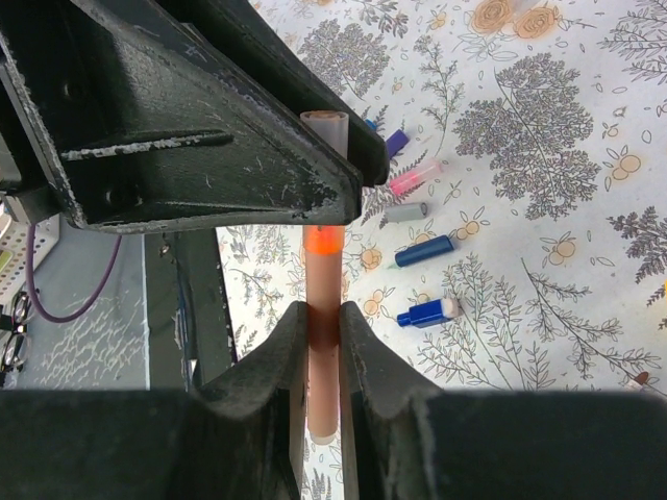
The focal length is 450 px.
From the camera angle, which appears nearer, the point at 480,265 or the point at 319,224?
the point at 319,224

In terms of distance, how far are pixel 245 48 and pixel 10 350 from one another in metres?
0.81

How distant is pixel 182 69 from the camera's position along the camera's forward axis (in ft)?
0.35

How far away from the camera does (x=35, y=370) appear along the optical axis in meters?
0.66

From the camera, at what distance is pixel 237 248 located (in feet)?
1.51

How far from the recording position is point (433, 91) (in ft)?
1.23

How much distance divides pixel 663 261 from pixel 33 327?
2.711 feet

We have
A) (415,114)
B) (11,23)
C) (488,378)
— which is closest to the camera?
(11,23)

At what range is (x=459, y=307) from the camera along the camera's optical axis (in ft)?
0.96

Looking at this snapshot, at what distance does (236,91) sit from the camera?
0.11 meters

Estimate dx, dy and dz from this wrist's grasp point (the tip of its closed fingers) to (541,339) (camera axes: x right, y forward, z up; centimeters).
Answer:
(12.1, 10.6, -3.1)

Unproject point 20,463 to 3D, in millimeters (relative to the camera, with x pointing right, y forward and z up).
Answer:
(-22, 31, -15)

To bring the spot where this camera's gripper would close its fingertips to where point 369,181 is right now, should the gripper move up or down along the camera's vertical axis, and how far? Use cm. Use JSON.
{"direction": "up", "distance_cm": 3.9}

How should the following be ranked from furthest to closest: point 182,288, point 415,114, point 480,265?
point 182,288 > point 415,114 > point 480,265

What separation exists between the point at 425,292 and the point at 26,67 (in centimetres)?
25.6

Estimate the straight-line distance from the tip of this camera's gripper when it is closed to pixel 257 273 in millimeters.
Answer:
285

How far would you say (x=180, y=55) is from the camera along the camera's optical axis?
4.13 inches

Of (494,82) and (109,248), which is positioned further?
(109,248)

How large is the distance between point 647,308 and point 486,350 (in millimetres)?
86

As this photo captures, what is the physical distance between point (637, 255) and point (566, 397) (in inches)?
9.96

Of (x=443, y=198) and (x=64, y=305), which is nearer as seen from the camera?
(x=443, y=198)

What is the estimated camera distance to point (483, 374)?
0.27 metres

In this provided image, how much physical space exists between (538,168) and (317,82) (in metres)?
0.22

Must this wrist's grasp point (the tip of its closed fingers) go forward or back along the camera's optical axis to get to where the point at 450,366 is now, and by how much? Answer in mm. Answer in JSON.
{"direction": "forward", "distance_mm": 133}

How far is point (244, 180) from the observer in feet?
0.39

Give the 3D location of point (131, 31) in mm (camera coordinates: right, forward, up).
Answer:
(-47, 103, 50)

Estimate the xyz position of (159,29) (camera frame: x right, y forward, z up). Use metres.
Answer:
(-0.041, 0.105, 0.052)
